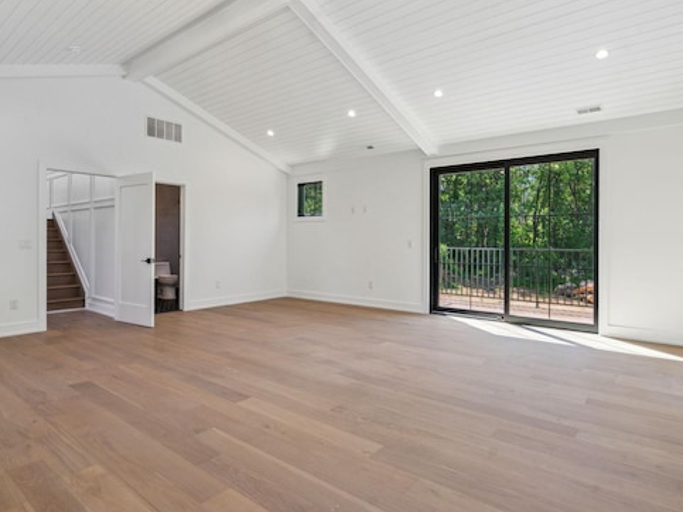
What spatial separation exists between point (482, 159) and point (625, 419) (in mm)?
4056

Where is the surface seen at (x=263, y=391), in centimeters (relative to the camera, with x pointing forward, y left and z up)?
(323, 58, -101)

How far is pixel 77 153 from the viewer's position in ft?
18.4

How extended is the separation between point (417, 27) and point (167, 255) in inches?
234

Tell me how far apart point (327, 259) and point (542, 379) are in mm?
4894

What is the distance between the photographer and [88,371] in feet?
12.2

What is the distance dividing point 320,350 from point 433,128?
137 inches

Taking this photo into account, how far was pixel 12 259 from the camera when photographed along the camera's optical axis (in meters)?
5.11

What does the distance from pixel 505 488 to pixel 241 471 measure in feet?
4.07

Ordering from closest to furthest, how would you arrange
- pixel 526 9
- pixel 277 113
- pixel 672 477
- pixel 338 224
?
pixel 672 477 < pixel 526 9 < pixel 277 113 < pixel 338 224

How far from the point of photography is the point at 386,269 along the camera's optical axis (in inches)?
280

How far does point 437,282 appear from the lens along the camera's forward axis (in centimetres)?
666

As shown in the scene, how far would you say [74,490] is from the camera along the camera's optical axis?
1.93 meters

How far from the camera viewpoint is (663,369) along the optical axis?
377cm

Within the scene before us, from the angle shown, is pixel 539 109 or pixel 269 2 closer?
pixel 269 2

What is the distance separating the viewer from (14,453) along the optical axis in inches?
89.2

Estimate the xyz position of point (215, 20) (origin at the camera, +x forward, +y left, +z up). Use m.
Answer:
(4.45, 1.32, 2.47)

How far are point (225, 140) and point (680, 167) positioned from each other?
20.9 feet

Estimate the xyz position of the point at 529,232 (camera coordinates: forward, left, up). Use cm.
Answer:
(573, -251, 31)

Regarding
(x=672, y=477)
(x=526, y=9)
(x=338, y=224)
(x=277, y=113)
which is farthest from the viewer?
(x=338, y=224)

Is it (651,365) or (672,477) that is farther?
(651,365)

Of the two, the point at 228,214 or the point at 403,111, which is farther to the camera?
the point at 228,214

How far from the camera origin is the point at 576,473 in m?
2.11
